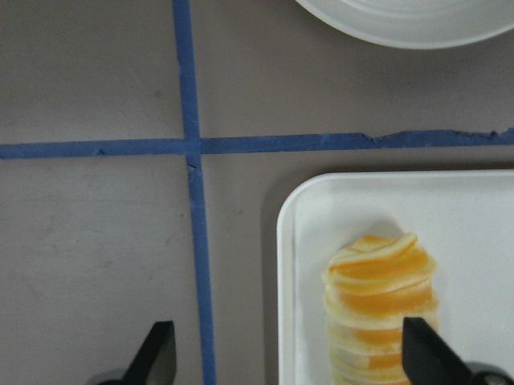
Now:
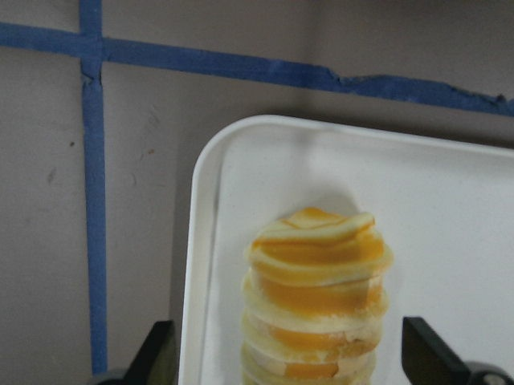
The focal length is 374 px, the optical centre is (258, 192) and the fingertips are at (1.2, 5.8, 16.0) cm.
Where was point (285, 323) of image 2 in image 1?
[365, 325]
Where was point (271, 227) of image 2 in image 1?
[341, 254]
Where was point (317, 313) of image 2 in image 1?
[387, 313]
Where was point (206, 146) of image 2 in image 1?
[285, 202]
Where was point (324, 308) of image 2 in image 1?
[391, 309]
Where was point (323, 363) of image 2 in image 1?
[397, 353]
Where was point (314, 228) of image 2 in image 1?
[375, 250]
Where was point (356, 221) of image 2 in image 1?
[404, 241]
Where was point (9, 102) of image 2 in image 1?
[134, 193]
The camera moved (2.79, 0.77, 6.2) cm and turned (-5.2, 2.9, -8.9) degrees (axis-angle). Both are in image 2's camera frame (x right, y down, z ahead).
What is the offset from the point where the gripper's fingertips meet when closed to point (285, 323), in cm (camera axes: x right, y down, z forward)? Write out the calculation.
Match in image 1: (365, 325)
Lens distortion: small
Corrected for the turn = (365, 325) rotated by (5.2, -2.9, 8.9) degrees = (324, 299)
Shift in x = 324 - 285 = 39 px
Pixels from centre = 324 - 258 = 66 px
Depth = (focal length * move right - pixels from centre * move ahead) / shift = (374 * 2.79 - 66 * 6.2) / 39 = (1043.46 - 409.2) / 39 = 634.26 / 39 = 16.3 cm
Right of the camera = (x - centre x) * depth / focal length = (285 - 258) * 16.3 / 374 = 1.2 cm
Down from the camera = (y - centre y) * depth / focal length = (323 - 192) * 16.3 / 374 = 5.7 cm
From the fingertips = (right, down, depth) - fingertips = (1.2, 5.7, 16.3) - (1.2, 5.8, 16.0) = (0.0, -0.1, 0.3) cm
Would the fingertips close on that exact spot? yes
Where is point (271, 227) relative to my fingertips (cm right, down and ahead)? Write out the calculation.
Match in image 1: (341, 254)
Lens distortion: small
Corrected for the turn = (341, 254) rotated by (5.2, -2.9, 8.9) degrees = (313, 230)
Shift in x = 313 - 271 = 42 px
Pixels from centre = 313 - 258 = 55 px
Depth = (focal length * move right - pixels from centre * move ahead) / shift = (374 * 2.79 - 55 * 6.2) / 42 = (1043.46 - 341) / 42 = 702.46 / 42 = 16.7 cm
Right of the camera = (x - centre x) * depth / focal length = (271 - 258) * 16.7 / 374 = 0.6 cm
Down from the camera = (y - centre y) * depth / focal length = (227 - 192) * 16.7 / 374 = 1.6 cm
From the fingertips = (right, down, depth) - fingertips = (0.6, 1.6, 16.7) - (1.2, 5.8, 16.0) = (-0.6, -4.2, 0.7) cm
Would the fingertips close on that exact spot? no
